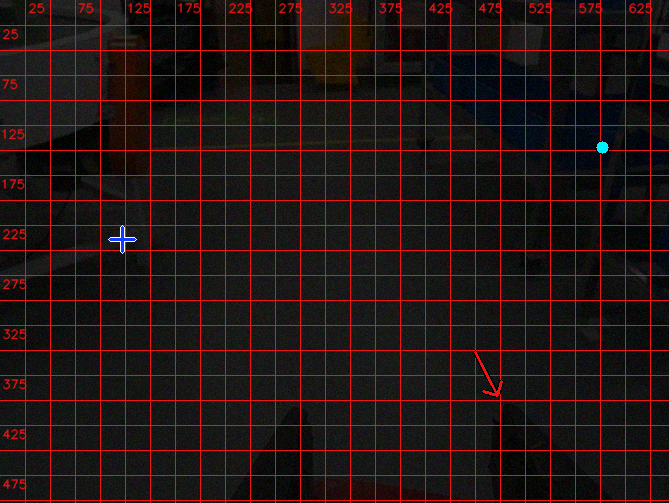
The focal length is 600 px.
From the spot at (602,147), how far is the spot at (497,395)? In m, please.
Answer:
0.99m
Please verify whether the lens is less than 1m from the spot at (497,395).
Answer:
no
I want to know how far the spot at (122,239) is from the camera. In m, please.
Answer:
2.19m
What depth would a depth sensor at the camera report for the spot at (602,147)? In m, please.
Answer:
2.07m
